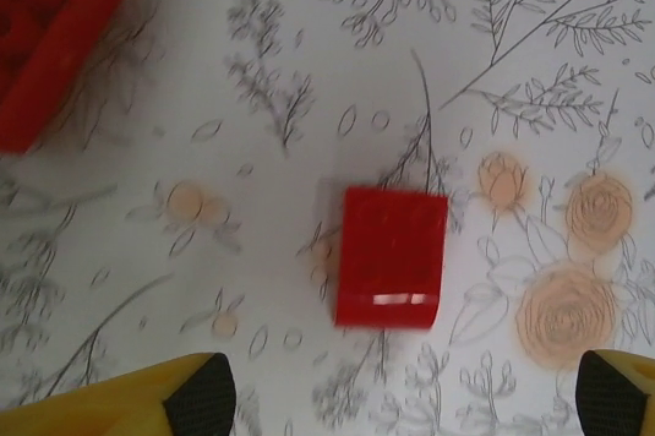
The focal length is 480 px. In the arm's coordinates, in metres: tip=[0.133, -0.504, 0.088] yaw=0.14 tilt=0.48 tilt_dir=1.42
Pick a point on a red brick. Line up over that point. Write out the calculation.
Red brick: at (392, 260)
Where the gripper would land: (377, 311)
Error right in the picture ≈ 0.005 m
Error up in the picture ≈ 0.015 m
Picture right, in the arm's axes = (cos(yaw), sin(yaw)) = (cos(0.14), sin(0.14)) = (0.990, 0.140)
Picture up, in the arm's axes = (-sin(yaw), cos(yaw)) = (-0.140, 0.990)
Move = error right × picture right + error up × picture up = 0.005 × (0.990, 0.140) + 0.015 × (-0.140, 0.990) = (0.003, 0.016) m
New position = tip + move = (0.133, -0.504) + (0.003, 0.016) = (0.136, -0.488) m
Length of the move = √(0.003² + 0.016²) = 0.016 m
Lined up already (within 0.02 m)? 0.016 < 0.02, so yes
